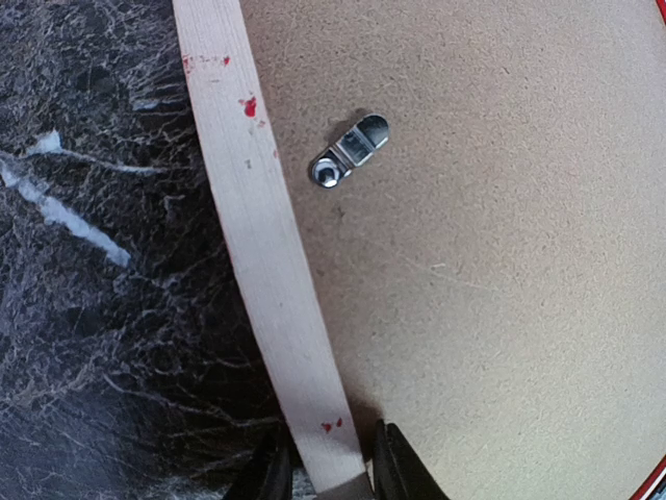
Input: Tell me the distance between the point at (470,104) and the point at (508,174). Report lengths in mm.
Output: About 25 mm.
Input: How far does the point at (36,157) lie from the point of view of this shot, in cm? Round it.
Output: About 7 cm.
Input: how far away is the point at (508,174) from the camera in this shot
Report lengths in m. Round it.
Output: About 0.10 m.
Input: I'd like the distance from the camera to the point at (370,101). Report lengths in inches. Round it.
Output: About 4 in.
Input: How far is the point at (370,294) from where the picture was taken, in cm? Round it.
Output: About 10 cm.
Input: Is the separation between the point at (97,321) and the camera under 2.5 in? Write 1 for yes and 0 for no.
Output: 0
